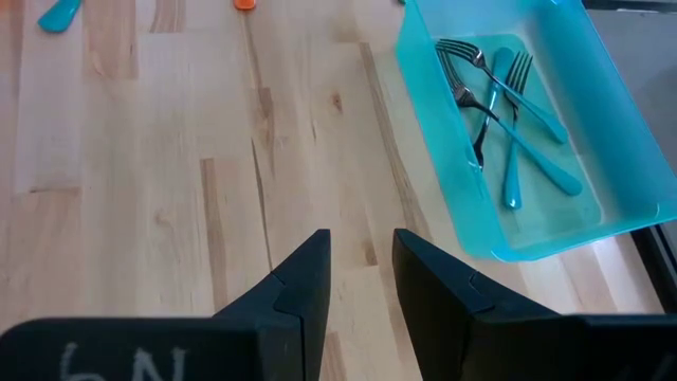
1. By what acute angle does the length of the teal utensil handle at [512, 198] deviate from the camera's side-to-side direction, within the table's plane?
Approx. 83 degrees
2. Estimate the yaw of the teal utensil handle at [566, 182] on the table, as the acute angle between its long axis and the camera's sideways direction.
Approx. 37 degrees
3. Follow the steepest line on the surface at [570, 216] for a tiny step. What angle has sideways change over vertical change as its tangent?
Approx. 89 degrees
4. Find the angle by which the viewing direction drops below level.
Approx. 69 degrees
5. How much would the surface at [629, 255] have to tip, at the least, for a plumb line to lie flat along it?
Approx. 90 degrees
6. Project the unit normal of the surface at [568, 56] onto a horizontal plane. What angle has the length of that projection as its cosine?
Approx. 2 degrees
